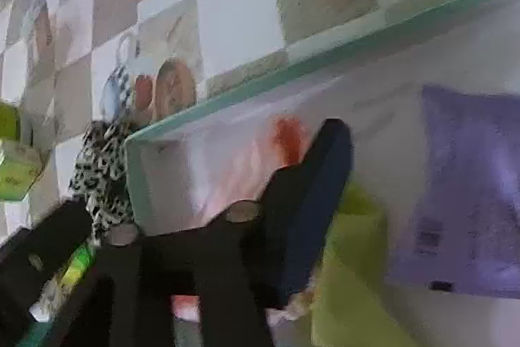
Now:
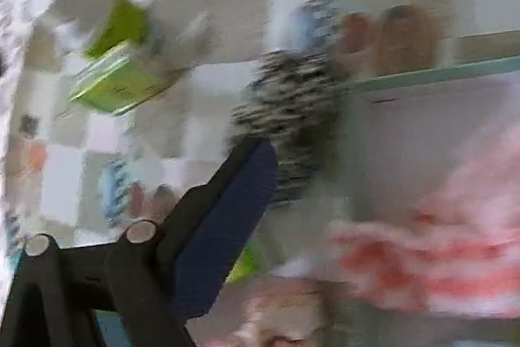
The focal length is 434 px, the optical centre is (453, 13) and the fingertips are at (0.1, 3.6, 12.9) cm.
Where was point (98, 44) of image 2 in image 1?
out of view
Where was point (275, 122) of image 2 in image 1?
[86, 182]
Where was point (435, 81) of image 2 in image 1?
[183, 124]
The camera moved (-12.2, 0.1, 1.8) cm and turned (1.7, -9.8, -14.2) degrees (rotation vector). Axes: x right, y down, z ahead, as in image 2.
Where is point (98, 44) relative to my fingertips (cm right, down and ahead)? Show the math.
Match in image 1: out of view, so can't triangulate
Estimated depth ~ 22.4 cm
Right of the camera ~ -24.5 cm
Down from the camera ~ 2.2 cm
Offset = (right, down, depth) - fingertips = (-24.5, 2.2, 22.4) - (0.1, 3.6, 12.9) = (-24.6, -1.4, 9.5) cm
Between the fingers? no
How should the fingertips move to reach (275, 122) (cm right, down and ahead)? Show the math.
Match in image 1: (86, 182)
Lens distortion: too large to triangulate
Estimated depth ~ 20.1 cm
Right of the camera ~ -9.0 cm
Down from the camera ~ 5.5 cm
Offset = (right, down, depth) - fingertips = (-9.0, 5.5, 20.1) - (0.1, 3.6, 12.9) = (-9.1, 1.9, 7.2) cm
Between the fingers? no
